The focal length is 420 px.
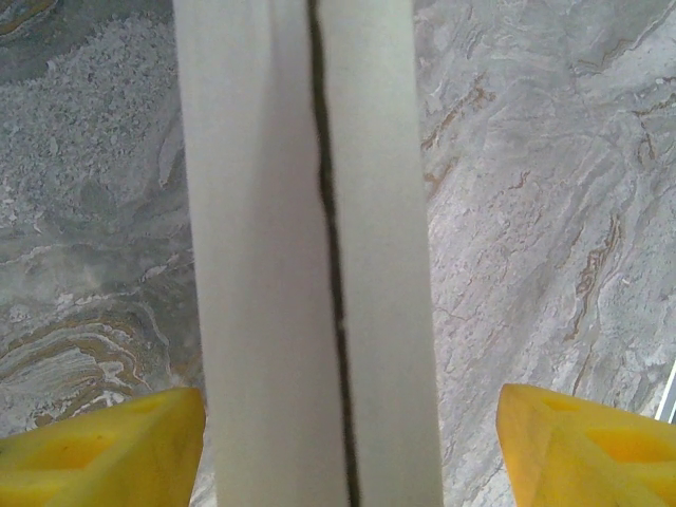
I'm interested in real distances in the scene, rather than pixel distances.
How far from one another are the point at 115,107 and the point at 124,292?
2.82 inches

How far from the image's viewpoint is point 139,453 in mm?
67

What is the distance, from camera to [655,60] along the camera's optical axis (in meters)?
0.24

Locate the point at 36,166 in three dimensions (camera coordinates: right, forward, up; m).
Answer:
(-0.114, 0.152, 0.032)

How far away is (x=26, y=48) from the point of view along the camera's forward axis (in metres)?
0.15

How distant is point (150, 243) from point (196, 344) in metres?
0.04

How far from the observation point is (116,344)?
0.16 metres

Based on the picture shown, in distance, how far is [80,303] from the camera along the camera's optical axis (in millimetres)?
157

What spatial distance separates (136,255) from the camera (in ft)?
0.53

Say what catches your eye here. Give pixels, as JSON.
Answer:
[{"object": "box", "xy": [306, 264]}]

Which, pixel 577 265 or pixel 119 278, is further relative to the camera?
pixel 577 265

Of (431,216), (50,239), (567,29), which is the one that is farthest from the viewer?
(567,29)

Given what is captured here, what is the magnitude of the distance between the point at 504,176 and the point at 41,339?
215mm

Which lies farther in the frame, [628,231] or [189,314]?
[628,231]

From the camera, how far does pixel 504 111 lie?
0.21 metres

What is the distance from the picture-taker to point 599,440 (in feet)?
0.23

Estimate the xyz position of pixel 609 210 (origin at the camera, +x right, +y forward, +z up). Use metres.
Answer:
(0.150, 0.231, 0.024)

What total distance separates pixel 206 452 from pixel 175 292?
0.07 m
